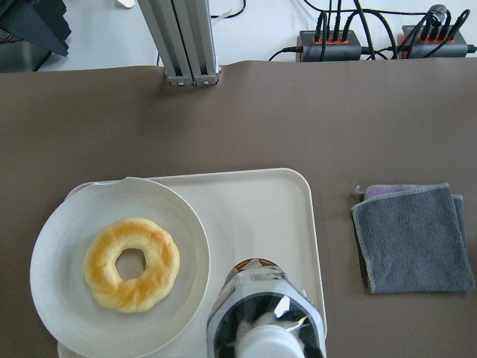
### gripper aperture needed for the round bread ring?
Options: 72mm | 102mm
102mm

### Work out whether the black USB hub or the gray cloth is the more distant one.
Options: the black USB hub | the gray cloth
the black USB hub

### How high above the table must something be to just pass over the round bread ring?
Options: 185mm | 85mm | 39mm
39mm

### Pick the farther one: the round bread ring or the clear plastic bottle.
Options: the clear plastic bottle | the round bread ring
the round bread ring

